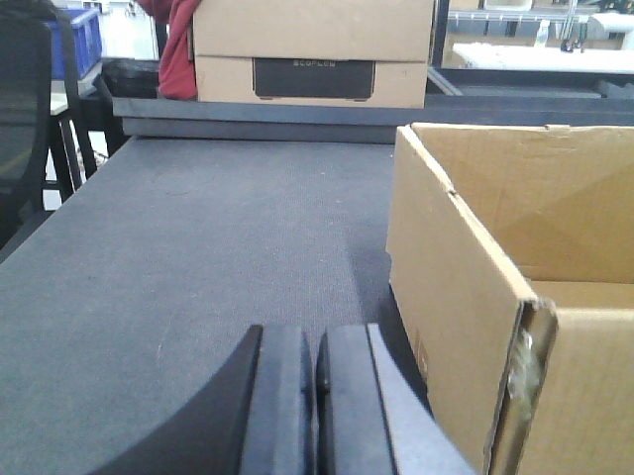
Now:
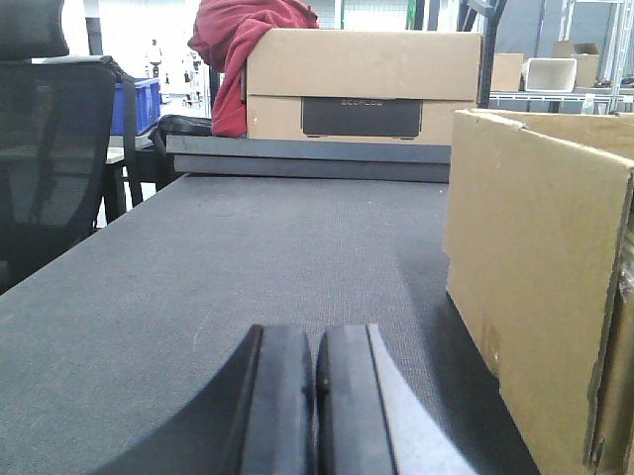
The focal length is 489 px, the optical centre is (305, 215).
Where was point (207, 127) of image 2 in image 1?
[155, 76]
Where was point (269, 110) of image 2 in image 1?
[219, 71]
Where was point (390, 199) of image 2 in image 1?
[342, 167]
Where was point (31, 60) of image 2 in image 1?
out of view
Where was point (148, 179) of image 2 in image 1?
[95, 127]
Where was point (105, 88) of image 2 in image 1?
[42, 41]
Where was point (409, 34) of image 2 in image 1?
out of view
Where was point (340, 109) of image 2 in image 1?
[292, 70]
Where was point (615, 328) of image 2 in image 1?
[505, 410]
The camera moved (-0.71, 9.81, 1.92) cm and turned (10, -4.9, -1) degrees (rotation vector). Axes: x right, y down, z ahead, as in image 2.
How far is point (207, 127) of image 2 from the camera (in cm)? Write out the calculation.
In image 1: (155, 76)
Lens distortion: small
Corrected for the turn = (155, 76) rotated by (-10, 4.9, 1) degrees = (205, 165)
Disparity in y = 165 - 127 = 38 px
Pixels from centre = 165 - 215 = -50 px
Depth = (focal length * move down - pixels from centre * move ahead) / disparity = (489 * 9.81 - (-50) * 1.92) / 38 = (4797.09 - (-96)) / 38 = 4893.09 / 38 = 128.8 cm
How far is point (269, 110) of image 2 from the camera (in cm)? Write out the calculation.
In image 1: (219, 71)
Lens distortion: small
Corrected for the turn = (219, 71) rotated by (-10, 4.9, 1) degrees = (266, 160)
Disparity in y = 160 - 110 = 50 px
Pixels from centre = 160 - 215 = -55 px
Depth = (focal length * move down - pixels from centre * move ahead) / disparity = (489 * 9.81 - (-55) * 1.92) / 50 = (4797.09 - (-105.6)) / 50 = 4902.69 / 50 = 98.1 cm
